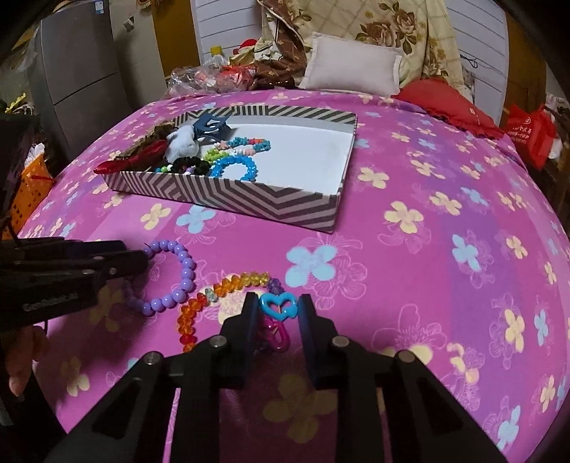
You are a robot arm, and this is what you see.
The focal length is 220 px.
spatial distance the blue heart charm located at [278, 306] to the spot at [342, 318] (centimetres) = 4
distance from camera to the spot at [379, 364] (centimetres) = 7
the spot at [336, 240] → the striped box located at [249, 199] length (centimetres) = 7
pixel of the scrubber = Not found.
distance camera to the spot at [345, 358] (centimetres) = 7
